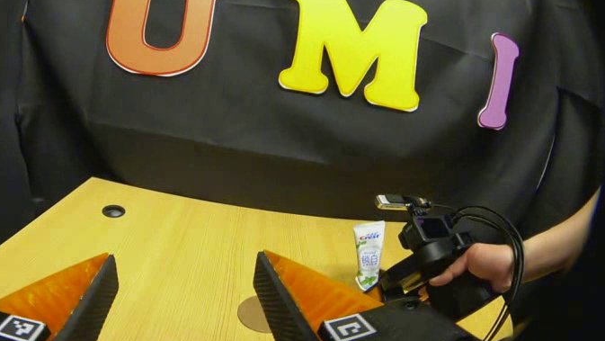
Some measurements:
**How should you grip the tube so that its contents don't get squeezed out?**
Hold it gently with light, even pressure, and make sure its cap is closed.

**Depth-wise, which is further back, the desktop at column 176, row 261 or the spot at column 141, row 328? Answer in JSON.**
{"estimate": "desktop at column 176, row 261"}

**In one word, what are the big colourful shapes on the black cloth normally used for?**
Spelling

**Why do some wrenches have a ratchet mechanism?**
A ratchet lets you keep turning a fastener by swinging the handle back and forth without taking the wrench off.

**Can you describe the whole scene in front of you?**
A light wooden table stands in front of a black cloth with large orange, yellow and purple letters on it. On the right, a person's hand holds a black device with cables next to a white and green tube. My own gripper's orange and black fingers show at the bottom of the view.

